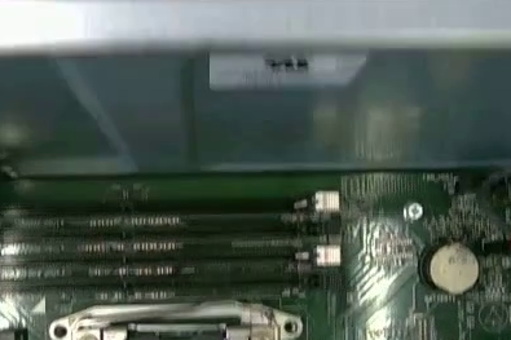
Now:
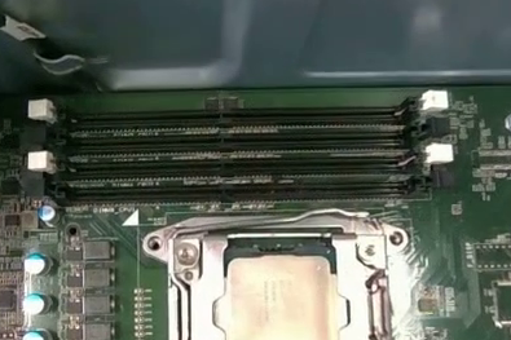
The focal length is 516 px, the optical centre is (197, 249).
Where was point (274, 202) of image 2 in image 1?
[176, 291]
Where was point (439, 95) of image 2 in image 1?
[331, 196]
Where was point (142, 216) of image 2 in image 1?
[49, 304]
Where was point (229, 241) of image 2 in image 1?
[129, 332]
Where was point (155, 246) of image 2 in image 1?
[62, 333]
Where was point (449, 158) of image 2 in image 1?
[338, 259]
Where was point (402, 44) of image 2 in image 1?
[292, 152]
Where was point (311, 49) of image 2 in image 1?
[202, 156]
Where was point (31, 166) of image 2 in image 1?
out of view
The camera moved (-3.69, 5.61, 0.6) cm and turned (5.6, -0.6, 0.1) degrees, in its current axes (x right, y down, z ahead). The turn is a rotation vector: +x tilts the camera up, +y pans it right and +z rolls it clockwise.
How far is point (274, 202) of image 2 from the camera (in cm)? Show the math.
Match in image 1: (176, 291)
Lens distortion: small
With the camera's turn undone = (176, 291) rotated by (-5.6, 0.6, -0.1) degrees = (181, 342)
Parallax in y = 342 - 202 = 140 px
Pixels from centre = 342 - 249 = 93 px
Depth = (focal length * move down - pixels from centre * move ahead) / parallax = (516 * 5.61 - 93 * 0.6) / 140 = (2894.76 - 55.8) / 140 = 2838.96 / 140 = 20.3 cm
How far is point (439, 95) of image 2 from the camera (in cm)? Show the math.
Match in image 1: (331, 196)
Lens distortion: small
With the camera's turn undone = (331, 196) rotated by (-5.6, 0.6, -0.1) degrees = (336, 246)
Parallax in y = 246 - 95 = 151 px
Pixels from centre = 246 - 249 = -3 px
Depth = (focal length * move down - pixels from centre * move ahead) / parallax = (516 * 5.61 - (-3) * 0.6) / 151 = (2894.76 - (-1.8)) / 151 = 2896.56 / 151 = 19.2 cm
